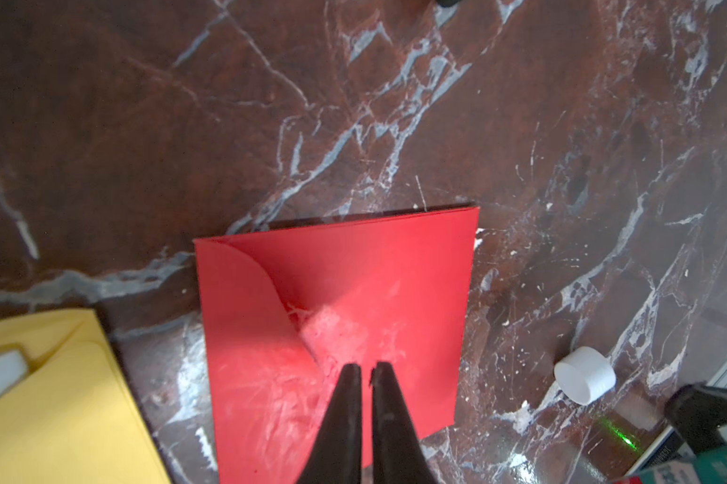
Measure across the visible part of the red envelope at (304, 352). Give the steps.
Actual span ≈ 10.9 cm
Opposite edges: (207, 363), (463, 335)
Apparent span = √((463 − 207)² + (363 − 335)²) = 258 px
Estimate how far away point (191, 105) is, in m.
0.087
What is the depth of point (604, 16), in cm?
15.0
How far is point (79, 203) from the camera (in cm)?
8.1
